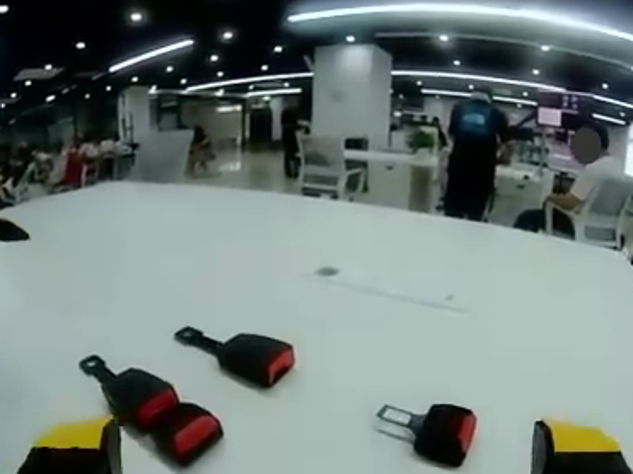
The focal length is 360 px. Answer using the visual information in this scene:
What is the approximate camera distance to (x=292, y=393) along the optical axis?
33.5 centimetres

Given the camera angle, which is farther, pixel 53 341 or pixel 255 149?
pixel 255 149

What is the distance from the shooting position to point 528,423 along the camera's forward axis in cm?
27.4

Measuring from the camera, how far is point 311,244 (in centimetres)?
81.5

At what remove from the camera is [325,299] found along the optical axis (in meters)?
0.544

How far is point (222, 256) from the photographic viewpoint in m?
0.723

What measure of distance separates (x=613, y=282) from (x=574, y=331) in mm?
364

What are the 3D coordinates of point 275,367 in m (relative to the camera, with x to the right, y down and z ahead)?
(-0.041, 0.129, 0.340)

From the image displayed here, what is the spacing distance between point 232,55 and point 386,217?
5.499 m

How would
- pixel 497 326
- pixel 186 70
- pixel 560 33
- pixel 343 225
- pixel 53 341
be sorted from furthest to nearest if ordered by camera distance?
pixel 186 70 > pixel 560 33 > pixel 343 225 > pixel 497 326 > pixel 53 341

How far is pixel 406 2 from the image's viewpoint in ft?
11.918

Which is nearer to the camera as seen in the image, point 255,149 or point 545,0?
point 545,0

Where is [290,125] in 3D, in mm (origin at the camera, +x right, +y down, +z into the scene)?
(-386, -1721, 5359)

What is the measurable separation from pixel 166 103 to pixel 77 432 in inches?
262.92

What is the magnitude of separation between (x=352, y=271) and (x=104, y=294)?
44.3 cm

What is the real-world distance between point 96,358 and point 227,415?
0.619 ft

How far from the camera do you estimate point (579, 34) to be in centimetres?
296.2

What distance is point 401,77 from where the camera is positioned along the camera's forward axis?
5.276m

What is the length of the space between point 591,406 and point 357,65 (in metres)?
5.281

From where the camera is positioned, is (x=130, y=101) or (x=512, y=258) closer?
(x=512, y=258)

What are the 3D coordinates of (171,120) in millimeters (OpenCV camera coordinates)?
(-2481, -2064, 5677)

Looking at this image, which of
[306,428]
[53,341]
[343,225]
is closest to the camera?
[306,428]

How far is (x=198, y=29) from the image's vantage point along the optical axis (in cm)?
455.5
